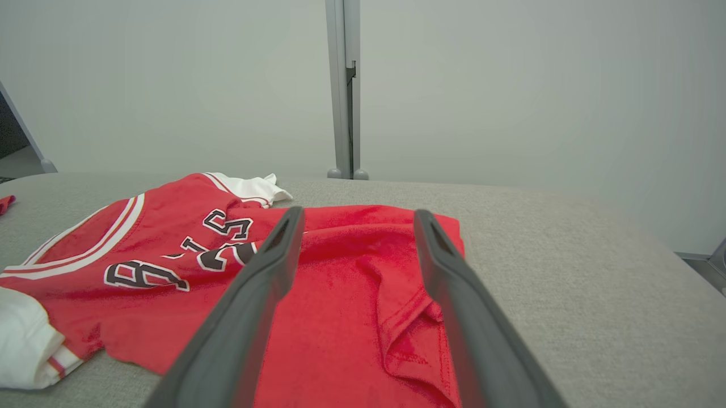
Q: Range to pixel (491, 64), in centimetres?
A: The depth is 55.0 centimetres.
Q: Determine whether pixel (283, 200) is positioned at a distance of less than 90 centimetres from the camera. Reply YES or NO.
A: YES
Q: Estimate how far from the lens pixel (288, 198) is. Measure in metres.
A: About 0.365 metres from the camera.
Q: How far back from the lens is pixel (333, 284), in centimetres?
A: Approximately 23.4 centimetres.
